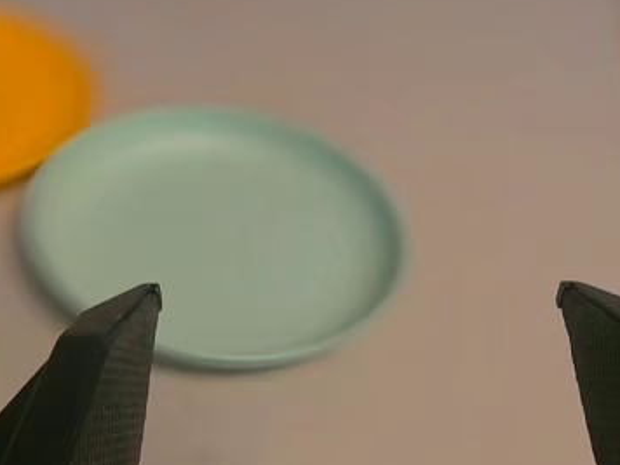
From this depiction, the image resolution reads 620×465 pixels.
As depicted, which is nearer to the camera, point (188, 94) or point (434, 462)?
point (434, 462)

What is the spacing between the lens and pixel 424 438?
0.300 m

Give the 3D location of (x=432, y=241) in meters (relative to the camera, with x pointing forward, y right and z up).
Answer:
(0.393, 0.070, -0.005)

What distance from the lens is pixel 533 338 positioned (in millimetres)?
356

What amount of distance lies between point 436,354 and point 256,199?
13.3cm

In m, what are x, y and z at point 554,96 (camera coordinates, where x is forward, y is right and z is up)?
(0.544, 0.192, 0.106)

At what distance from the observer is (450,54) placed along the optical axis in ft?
1.829

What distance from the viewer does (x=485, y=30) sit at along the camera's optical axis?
60.1 cm

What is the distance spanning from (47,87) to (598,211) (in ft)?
1.161

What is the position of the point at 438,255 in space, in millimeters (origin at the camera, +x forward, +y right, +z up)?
(387, 72, -13)

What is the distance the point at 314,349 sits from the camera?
31.0cm

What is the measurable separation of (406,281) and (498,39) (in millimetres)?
317

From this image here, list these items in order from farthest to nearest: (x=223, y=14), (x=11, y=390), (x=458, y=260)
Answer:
1. (x=223, y=14)
2. (x=458, y=260)
3. (x=11, y=390)

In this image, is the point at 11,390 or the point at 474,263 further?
the point at 474,263

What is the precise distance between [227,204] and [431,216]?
121mm

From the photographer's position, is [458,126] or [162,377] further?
[458,126]

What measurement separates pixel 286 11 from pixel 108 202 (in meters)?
0.269

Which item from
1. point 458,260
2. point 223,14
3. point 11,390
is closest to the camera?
point 11,390

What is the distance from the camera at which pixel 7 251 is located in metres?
0.330

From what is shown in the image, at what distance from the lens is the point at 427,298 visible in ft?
1.183

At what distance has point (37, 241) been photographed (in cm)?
31.4

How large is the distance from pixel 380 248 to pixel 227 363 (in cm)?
11.0

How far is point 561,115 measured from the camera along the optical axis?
0.524 m
